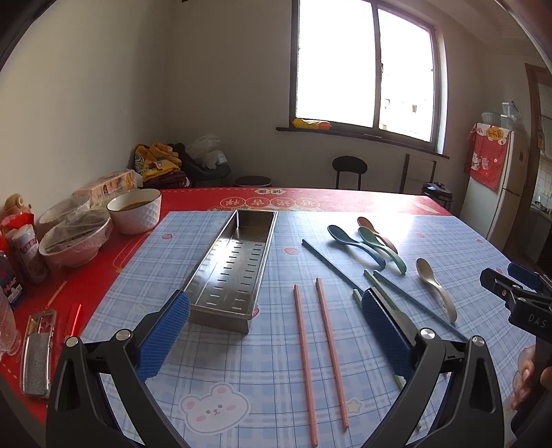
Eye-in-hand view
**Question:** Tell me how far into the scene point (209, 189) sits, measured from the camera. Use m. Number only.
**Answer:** 0.713

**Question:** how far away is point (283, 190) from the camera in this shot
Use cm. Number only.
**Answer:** 71.4

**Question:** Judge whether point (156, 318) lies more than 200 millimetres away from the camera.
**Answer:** nope

